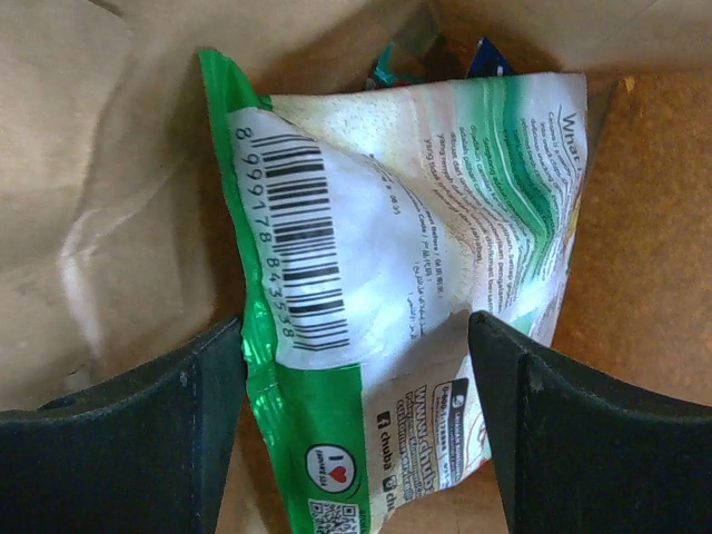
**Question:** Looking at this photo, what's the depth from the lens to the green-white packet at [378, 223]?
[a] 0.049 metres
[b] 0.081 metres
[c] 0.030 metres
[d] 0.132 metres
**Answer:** d

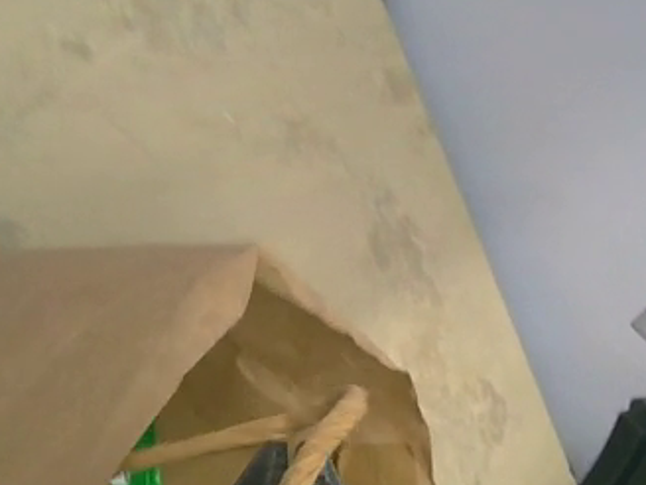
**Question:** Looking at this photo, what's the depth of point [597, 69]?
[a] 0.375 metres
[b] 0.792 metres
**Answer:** b

